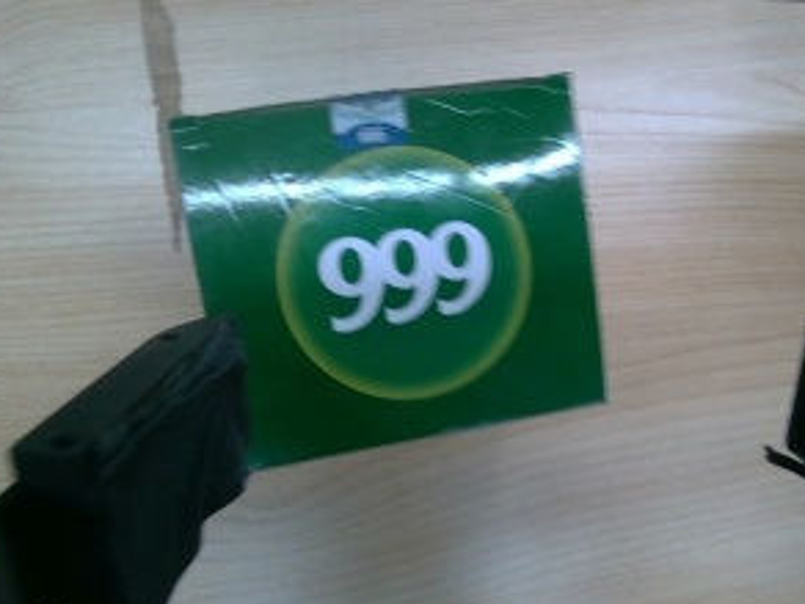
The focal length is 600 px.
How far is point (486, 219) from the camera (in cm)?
13.2
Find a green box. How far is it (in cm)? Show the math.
Pixel: (387, 213)
Opposite edges: (205, 295), (585, 231)
Size in the image = sqrt((585 - 205)**2 + (295 - 231)**2) = 385 px
True size ~ 8.4 cm
Depth = focal length * true size / size in the image = 600 * 8.4 / 385 = 13.1 cm
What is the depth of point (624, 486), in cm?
22.7
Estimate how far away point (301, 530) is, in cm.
20.9
